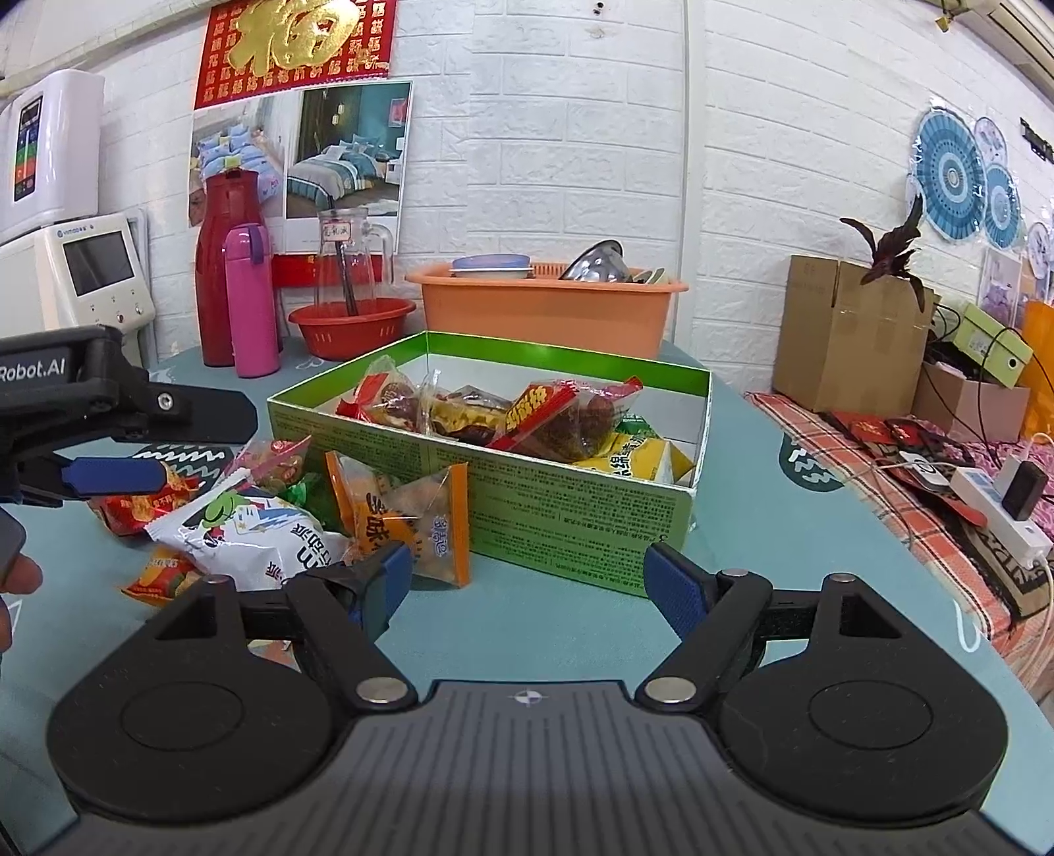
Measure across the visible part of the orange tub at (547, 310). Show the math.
Physical size ≈ 27.2 cm
Edge pixels: (424, 303), (667, 319)
Size in pixels = √((667 − 424)² + (319 − 303)²) = 244 px
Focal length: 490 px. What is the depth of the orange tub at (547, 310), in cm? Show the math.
Distance = focal length × physical size / size in pixels = 490 × 27.2 / 244 = 54.6 cm
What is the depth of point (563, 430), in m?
0.269
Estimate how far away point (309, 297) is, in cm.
70.0
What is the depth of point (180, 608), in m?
0.067
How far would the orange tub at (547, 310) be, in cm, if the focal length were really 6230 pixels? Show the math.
Distance = focal length × physical size / size in pixels = 6230 × 27.2 / 244 = 694.5 cm
